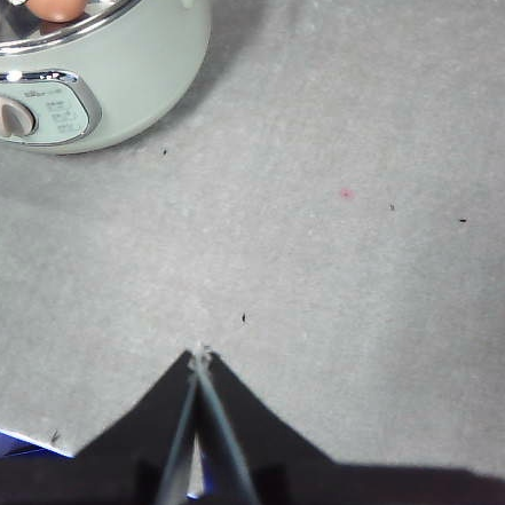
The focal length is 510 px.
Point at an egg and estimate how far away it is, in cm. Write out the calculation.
Pixel: (65, 6)
Opposite edges: (26, 5), (85, 5)
Size in the image = 85 − 26 = 59 px
True size ≈ 4.9 cm
Distance from the camera = focal length × true size ÷ size in the image = 510 × 4.9 ÷ 59 = 42.4 cm
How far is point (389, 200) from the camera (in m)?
0.414
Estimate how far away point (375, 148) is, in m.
0.432
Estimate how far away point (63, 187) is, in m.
0.450
